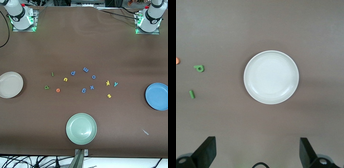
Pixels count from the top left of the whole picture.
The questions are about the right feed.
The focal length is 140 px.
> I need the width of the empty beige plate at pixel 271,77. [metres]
Around 0.201m, I'd say.
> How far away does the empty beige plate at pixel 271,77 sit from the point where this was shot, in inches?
It's about 21.1in away.
